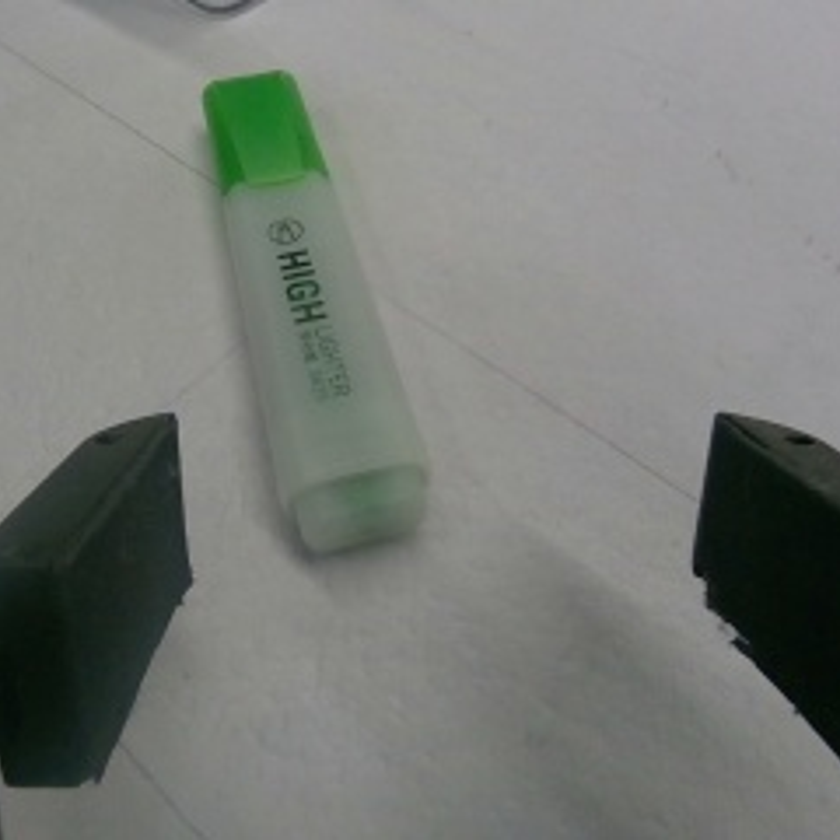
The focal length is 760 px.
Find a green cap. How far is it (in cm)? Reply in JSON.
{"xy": [264, 138], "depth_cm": 16.9}
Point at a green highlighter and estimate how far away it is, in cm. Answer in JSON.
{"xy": [344, 446], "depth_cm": 12.6}
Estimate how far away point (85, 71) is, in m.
0.208
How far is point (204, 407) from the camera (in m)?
0.148
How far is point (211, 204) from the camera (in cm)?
17.9
